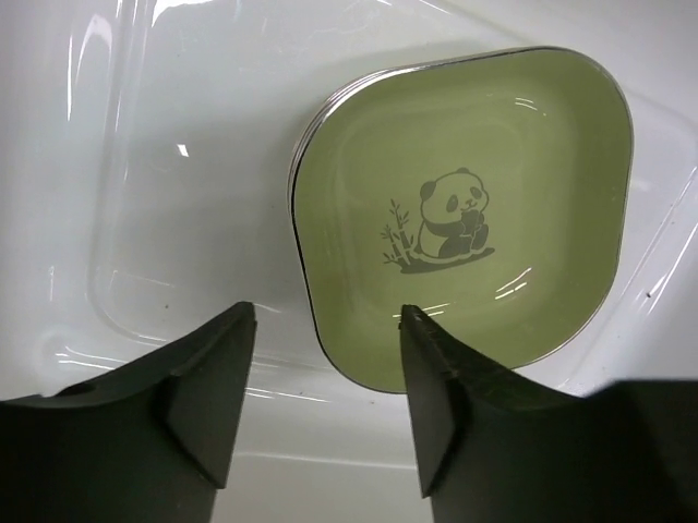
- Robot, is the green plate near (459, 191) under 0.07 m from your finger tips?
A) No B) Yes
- A)
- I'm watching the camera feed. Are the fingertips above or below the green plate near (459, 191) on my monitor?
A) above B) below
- B)
